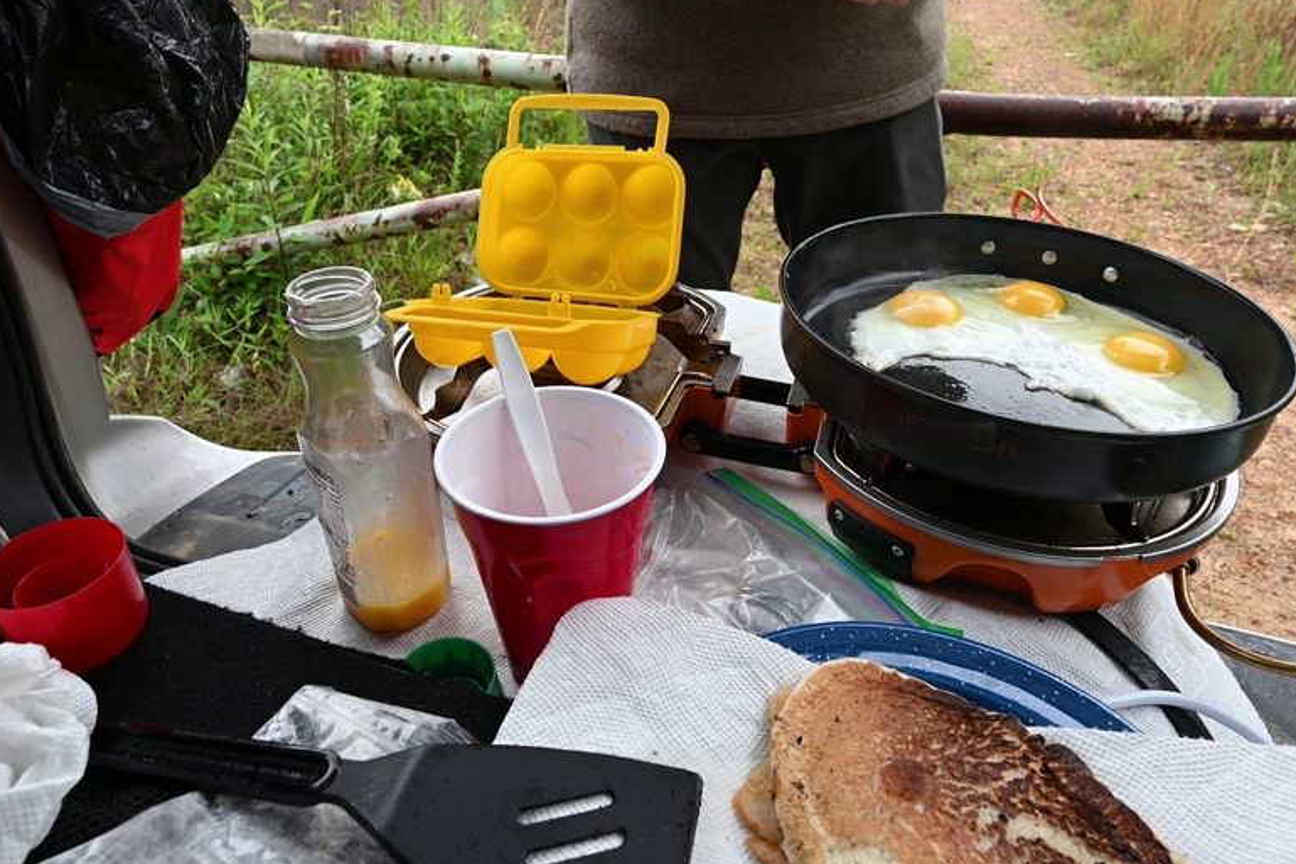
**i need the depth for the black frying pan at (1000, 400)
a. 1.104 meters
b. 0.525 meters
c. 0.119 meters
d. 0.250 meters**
b. 0.525 meters

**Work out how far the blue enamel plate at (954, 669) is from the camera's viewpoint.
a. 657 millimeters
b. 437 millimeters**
b. 437 millimeters

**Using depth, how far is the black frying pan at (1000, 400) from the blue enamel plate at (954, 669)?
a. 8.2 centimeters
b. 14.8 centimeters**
b. 14.8 centimeters

